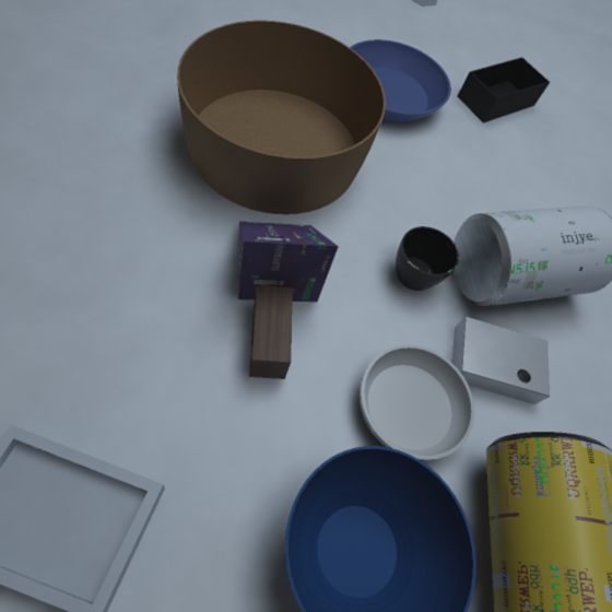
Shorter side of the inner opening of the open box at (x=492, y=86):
0.043 m
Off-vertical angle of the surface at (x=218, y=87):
8 deg
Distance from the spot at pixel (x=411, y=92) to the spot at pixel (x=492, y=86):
0.110 m
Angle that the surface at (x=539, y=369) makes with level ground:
0 deg
